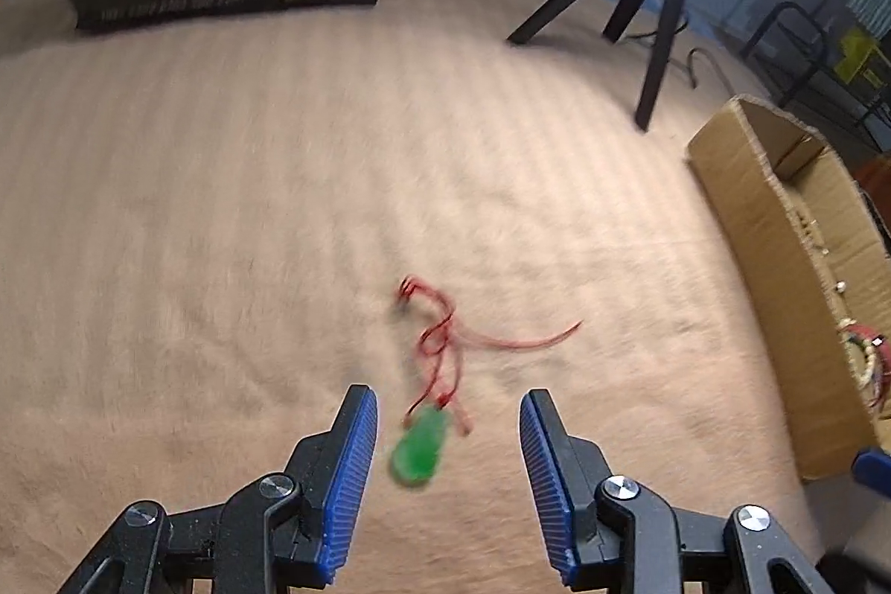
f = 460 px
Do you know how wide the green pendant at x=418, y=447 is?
The green pendant at x=418, y=447: about 0.7 in.
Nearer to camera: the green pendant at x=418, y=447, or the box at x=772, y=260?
The green pendant, I think.
